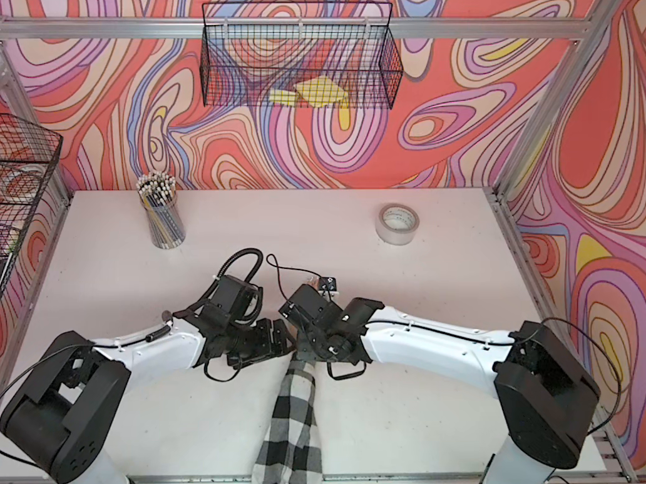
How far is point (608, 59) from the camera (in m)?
0.900
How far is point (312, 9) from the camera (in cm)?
92.0
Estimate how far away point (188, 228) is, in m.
1.154
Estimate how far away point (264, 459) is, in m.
0.790
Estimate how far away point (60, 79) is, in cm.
101.2
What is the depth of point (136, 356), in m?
0.524
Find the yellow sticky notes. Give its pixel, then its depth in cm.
(320, 90), 92.6 cm
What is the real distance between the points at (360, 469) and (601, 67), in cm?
91.2
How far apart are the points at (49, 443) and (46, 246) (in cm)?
81.4
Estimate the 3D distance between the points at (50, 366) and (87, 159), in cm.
81.6
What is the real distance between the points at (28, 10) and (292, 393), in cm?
89.2
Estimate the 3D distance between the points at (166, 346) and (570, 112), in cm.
99.3
